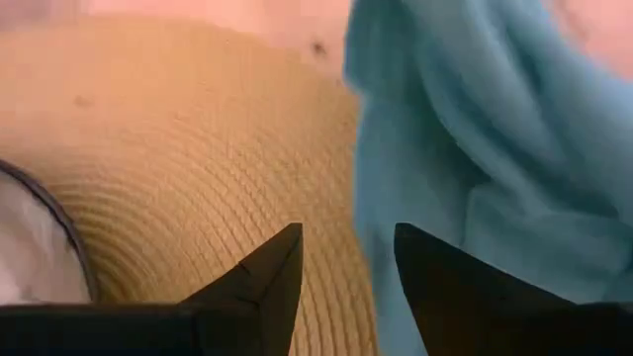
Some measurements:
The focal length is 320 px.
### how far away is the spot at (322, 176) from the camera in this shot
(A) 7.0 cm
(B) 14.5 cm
(B)

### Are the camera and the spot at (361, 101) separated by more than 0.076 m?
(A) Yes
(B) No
(A)

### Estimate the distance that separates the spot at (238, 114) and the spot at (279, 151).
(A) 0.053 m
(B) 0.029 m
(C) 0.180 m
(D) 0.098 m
(B)

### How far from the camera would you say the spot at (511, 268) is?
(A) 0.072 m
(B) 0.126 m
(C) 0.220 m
(B)

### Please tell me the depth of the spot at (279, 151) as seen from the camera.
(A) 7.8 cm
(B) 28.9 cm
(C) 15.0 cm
(C)

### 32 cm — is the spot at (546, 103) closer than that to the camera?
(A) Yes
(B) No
(A)

